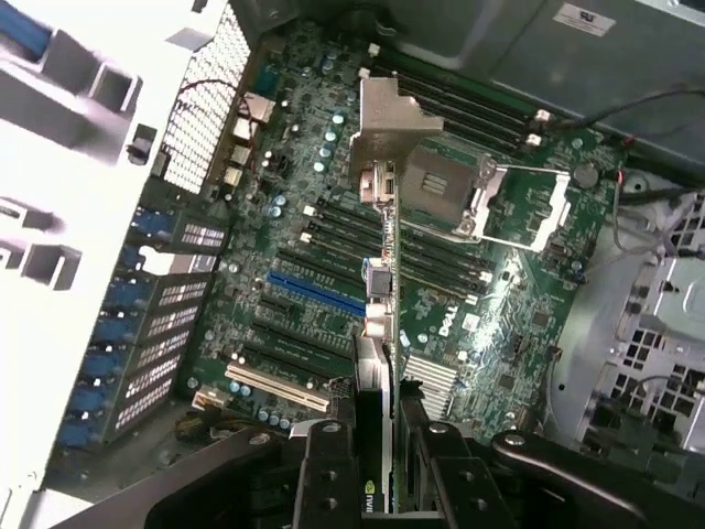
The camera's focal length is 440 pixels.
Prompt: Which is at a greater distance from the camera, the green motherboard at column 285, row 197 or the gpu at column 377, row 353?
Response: the green motherboard

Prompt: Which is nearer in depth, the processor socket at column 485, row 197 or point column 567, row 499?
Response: Point column 567, row 499.

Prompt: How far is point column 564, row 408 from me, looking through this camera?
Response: Estimated at 14.7 inches.

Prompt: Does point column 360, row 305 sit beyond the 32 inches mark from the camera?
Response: Nope

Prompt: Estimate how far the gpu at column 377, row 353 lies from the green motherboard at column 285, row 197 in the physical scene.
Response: Straight line: 9.0 inches.

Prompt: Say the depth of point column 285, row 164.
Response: Around 13.6 inches.

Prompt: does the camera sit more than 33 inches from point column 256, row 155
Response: Nope

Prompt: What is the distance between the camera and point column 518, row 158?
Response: Maybe 13.9 inches.

